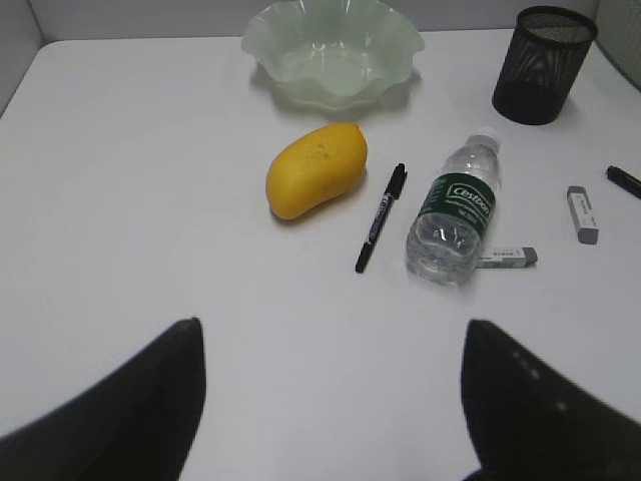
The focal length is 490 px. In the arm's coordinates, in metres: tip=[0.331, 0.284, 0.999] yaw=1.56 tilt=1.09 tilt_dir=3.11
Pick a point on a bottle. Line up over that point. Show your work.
Bottle: at (448, 229)
Going straight down, the gripper lands: below the picture
Offset right in the picture ≈ 0.105 m
Offset up in the picture ≈ 0.200 m
Picture right, in the arm's axes = (cos(yaw), sin(yaw)) = (cos(1.56), sin(1.56)) = (0.011, 1.000)
Picture up, in the arm's axes = (-sin(yaw), cos(yaw)) = (-1.000, 0.011)
Move = offset right × picture right + offset up × picture up = 0.105 × (0.011, 1.000) + 0.200 × (-1.000, 0.011) = (-0.199, 0.107) m
Goal = tip + move = (0.331, 0.284) + (-0.199, 0.107) = (0.132, 0.391) m
Distance to move = √((-0.199)² + 0.107²) = 0.226 m
Lined up before moving (within 0.02 m)? 0.226 ≥ 0.02, so no
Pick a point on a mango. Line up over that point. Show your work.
Mango: at (322, 165)
Going straight down, the gripper lands: below the picture
Offset right in the picture ≈ 0.004 m
Offset up in the picture ≈ 0.273 m
Picture right, in the arm's axes = (cos(yaw), sin(yaw)) = (cos(1.56), sin(1.56)) = (0.011, 1.000)
Picture up, in the arm's axes = (-sin(yaw), cos(yaw)) = (-1.000, 0.011)
Move = offset right × picture right + offset up × picture up = 0.004 × (0.011, 1.000) + 0.273 × (-1.000, 0.011) = (-0.273, 0.007) m
Goal = tip + move = (0.331, 0.284) + (-0.273, 0.007) = (0.058, 0.291) m
Distance to move = √((-0.273)² + 0.007²) = 0.273 m
Lined up before moving (within 0.02 m)? 0.273 ≥ 0.02, so no
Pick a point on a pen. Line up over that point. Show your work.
Pen: at (393, 192)
Going straight down, the gripper lands: below the picture
Offset right in the picture ≈ 0.075 m
Offset up in the picture ≈ 0.283 m
Picture right, in the arm's axes = (cos(yaw), sin(yaw)) = (cos(1.56), sin(1.56)) = (0.011, 1.000)
Picture up, in the arm's axes = (-sin(yaw), cos(yaw)) = (-1.000, 0.011)
Move = offset right × picture right + offset up × picture up = 0.075 × (0.011, 1.000) + 0.283 × (-1.000, 0.011) = (-0.282, 0.078) m
Goal = tip + move = (0.331, 0.284) + (-0.282, 0.078) = (0.049, 0.362) m
Distance to move = √((-0.282)² + 0.078²) = 0.293 m
Lined up before moving (within 0.02 m)? 0.293 ≥ 0.02, so no
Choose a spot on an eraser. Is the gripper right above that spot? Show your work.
Eraser: at (579, 204)
Going straight down, the gripper lands: below the picture
Offset right in the picture ≈ 0.249 m
Offset up in the picture ≈ 0.270 m
Picture right, in the arm's axes = (cos(yaw), sin(yaw)) = (cos(1.56), sin(1.56)) = (0.011, 1.000)
Picture up, in the arm's axes = (-sin(yaw), cos(yaw)) = (-1.000, 0.011)
Move = offset right × picture right + offset up × picture up = 0.249 × (0.011, 1.000) + 0.270 × (-1.000, 0.011) = (-0.267, 0.252) m
Goal = tip + move = (0.331, 0.284) + (-0.267, 0.252) = (0.064, 0.536) m
Distance to move = √((-0.267)² + 0.252²) = 0.367 m
Lined up (within 0.02 m)? 0.367 ≥ 0.02, so no
